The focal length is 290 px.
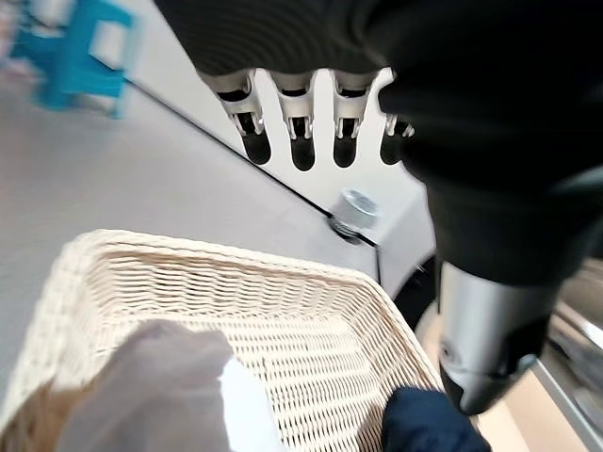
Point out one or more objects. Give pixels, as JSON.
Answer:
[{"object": "white garment", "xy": [166, 392]}]

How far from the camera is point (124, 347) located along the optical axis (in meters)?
0.150

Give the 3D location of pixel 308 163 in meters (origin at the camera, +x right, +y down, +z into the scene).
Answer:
(0.000, -0.051, 0.189)

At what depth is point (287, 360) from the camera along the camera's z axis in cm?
33.7

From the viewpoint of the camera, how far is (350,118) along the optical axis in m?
0.161

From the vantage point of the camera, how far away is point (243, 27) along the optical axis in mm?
72

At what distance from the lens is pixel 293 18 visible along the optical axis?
66 mm

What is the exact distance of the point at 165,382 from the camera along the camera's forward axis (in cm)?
13.0

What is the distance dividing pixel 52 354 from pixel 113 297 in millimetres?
80

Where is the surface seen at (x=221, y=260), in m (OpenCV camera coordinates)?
(-0.091, 0.019, 0.312)

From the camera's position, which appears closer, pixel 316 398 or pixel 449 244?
pixel 449 244

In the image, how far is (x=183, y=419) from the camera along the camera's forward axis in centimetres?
12.1

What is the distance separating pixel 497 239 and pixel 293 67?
6.7 cm

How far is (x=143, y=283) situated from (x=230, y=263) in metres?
0.083

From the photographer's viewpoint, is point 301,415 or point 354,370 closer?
point 301,415

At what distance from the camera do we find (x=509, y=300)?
70 mm

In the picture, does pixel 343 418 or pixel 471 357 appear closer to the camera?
pixel 471 357
